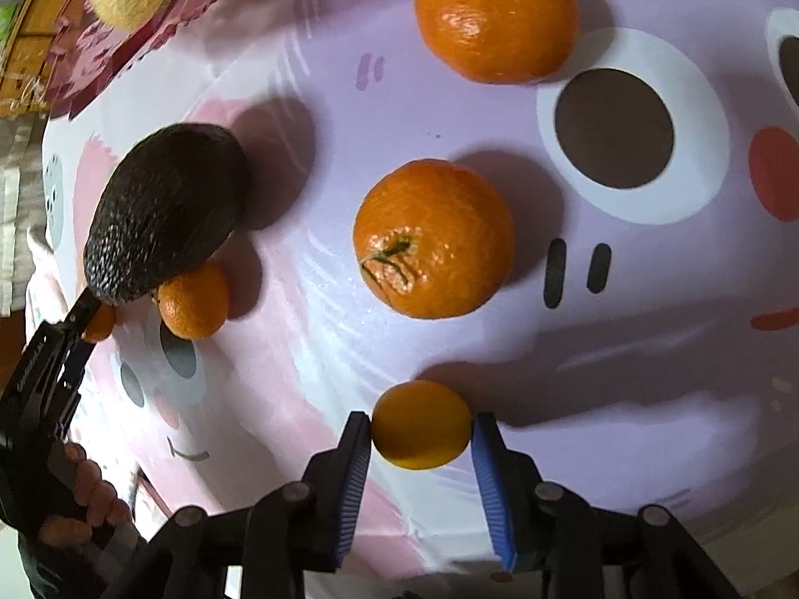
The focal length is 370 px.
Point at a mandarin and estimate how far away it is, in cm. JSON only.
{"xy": [194, 299], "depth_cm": 13.1}
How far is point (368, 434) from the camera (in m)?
0.12
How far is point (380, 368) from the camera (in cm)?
14.1
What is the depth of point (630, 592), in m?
0.05
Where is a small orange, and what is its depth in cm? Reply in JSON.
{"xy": [434, 237], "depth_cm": 8.3}
